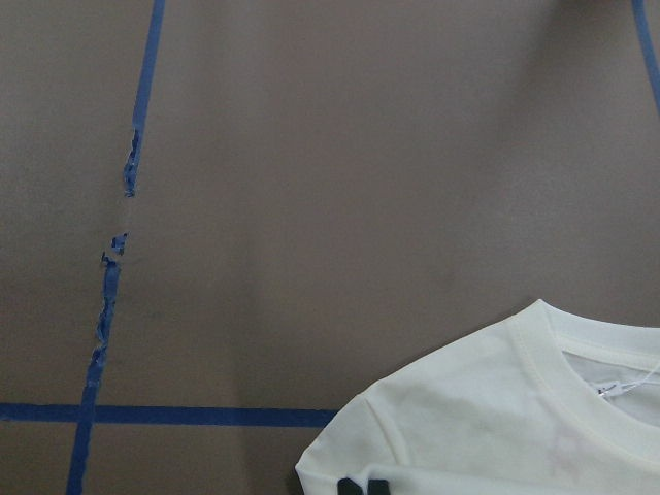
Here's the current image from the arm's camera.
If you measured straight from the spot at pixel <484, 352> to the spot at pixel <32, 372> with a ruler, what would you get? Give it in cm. 28.1 centimetres
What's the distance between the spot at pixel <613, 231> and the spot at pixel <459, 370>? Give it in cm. 14.8 centimetres
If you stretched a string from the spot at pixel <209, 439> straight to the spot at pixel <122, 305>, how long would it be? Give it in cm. 10.3 centimetres
